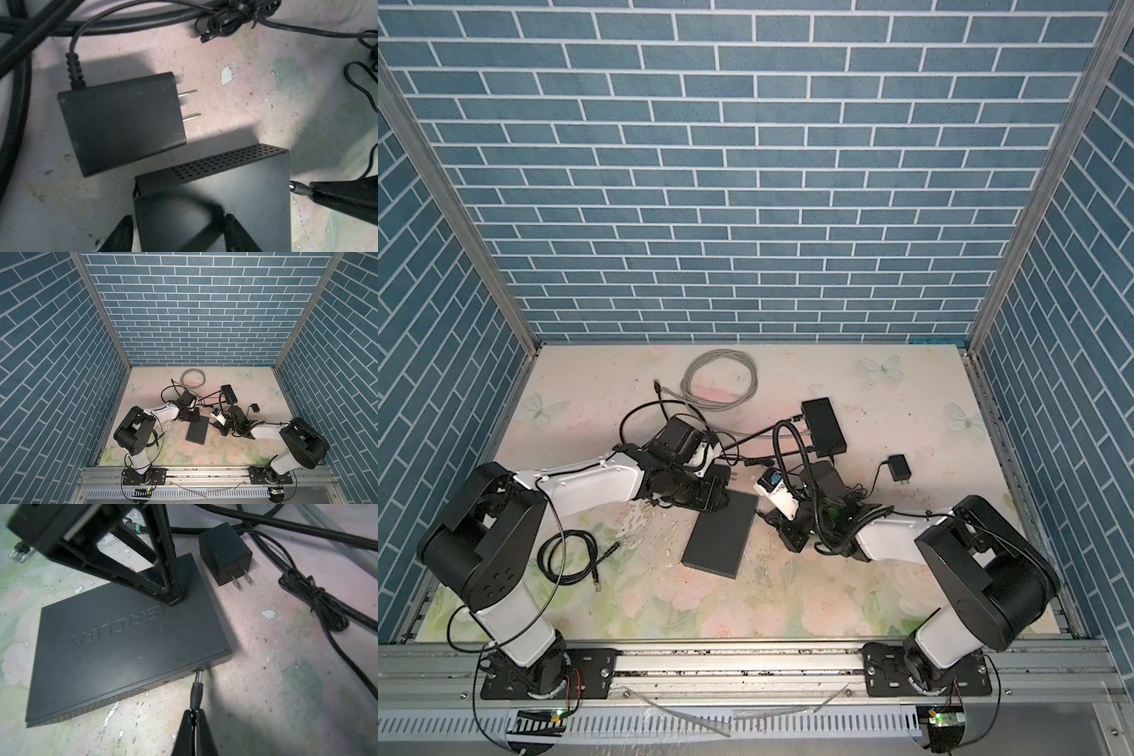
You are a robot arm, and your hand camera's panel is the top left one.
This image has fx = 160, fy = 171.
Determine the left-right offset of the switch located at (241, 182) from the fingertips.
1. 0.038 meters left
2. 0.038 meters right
2.
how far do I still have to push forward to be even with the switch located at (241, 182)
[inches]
0.4 inches.
